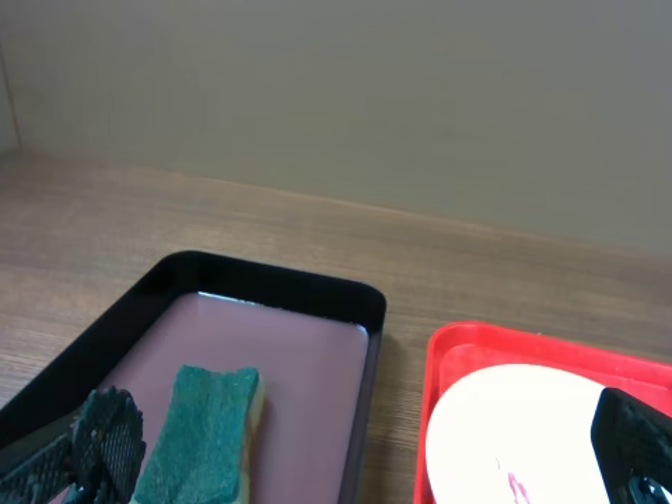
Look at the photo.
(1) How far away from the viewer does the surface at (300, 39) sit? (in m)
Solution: 0.548 meters, roughly.
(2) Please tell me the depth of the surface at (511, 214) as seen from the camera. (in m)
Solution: Depth: 0.610 meters.
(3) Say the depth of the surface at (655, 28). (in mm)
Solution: Close to 479 millimeters.
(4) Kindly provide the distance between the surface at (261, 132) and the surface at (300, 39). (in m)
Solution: roughly 0.128 meters
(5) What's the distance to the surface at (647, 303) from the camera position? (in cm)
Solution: It's about 47.6 centimeters away.
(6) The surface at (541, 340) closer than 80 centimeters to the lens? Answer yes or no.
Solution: Yes.
